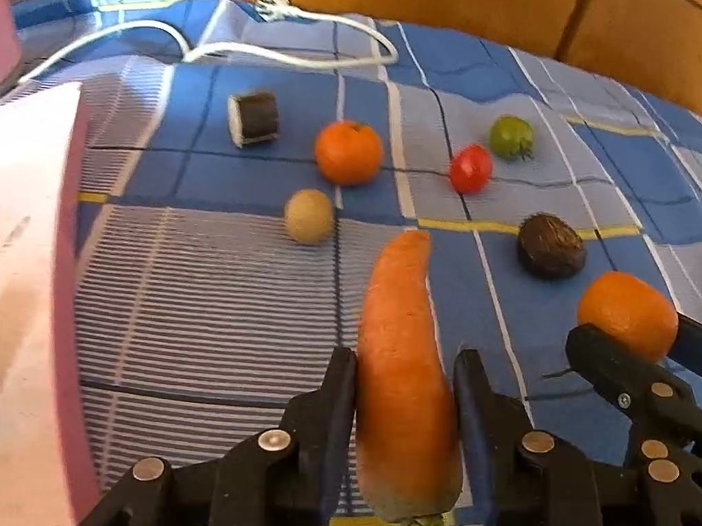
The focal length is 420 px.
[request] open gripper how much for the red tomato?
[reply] 2.6 cm
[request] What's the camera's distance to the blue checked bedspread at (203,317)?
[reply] 16.3 cm
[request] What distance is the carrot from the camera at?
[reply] 9.3 cm
